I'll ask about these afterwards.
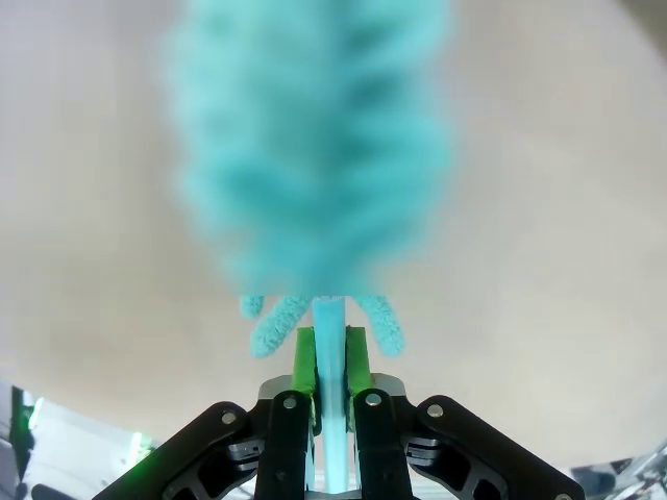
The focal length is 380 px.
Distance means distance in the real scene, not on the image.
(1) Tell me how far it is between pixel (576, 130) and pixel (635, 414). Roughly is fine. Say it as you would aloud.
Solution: Forty-four centimetres
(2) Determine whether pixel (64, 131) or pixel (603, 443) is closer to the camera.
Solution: Pixel (64, 131)
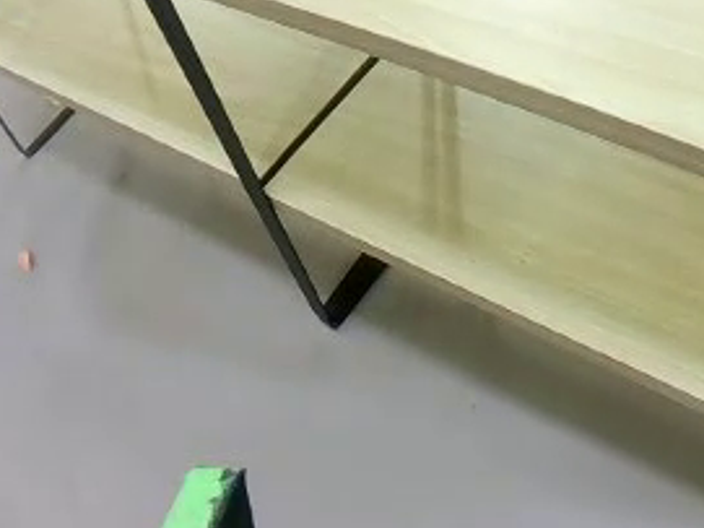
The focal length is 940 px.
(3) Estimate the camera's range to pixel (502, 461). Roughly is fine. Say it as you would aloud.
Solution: Sixty-one centimetres
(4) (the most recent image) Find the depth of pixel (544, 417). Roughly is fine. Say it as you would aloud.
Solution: Sixty-two centimetres
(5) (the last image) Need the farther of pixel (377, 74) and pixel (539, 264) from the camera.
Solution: Pixel (377, 74)
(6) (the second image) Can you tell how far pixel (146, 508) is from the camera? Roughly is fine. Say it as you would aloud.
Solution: Sixty-six centimetres
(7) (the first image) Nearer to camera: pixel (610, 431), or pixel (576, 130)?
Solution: Pixel (576, 130)
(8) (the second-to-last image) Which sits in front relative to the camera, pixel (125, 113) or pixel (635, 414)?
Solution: Pixel (125, 113)
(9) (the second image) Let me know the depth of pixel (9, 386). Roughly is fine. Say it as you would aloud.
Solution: Seventy-six centimetres
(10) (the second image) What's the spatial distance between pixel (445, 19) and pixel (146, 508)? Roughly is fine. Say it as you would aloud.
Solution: Forty-five centimetres
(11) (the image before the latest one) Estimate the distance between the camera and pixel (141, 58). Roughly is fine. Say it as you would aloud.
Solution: Thirteen centimetres
